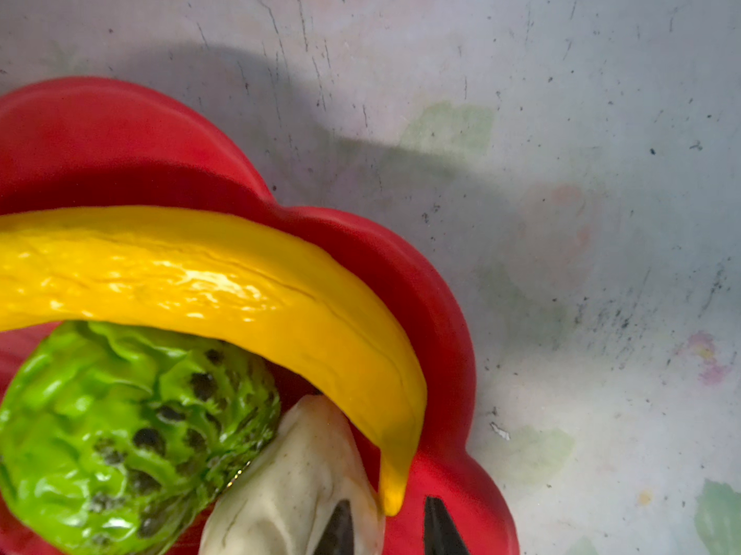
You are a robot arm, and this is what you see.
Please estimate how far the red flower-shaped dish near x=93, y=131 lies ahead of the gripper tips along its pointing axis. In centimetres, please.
~4 cm
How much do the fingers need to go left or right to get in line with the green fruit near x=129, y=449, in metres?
left: 0.06 m
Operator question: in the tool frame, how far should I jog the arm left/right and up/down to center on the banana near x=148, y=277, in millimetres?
left: 52 mm, up: 59 mm
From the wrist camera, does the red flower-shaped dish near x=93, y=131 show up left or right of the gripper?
left
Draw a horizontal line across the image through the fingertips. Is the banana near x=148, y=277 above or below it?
above
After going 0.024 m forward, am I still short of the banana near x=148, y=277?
no
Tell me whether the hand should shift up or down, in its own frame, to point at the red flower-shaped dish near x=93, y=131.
up
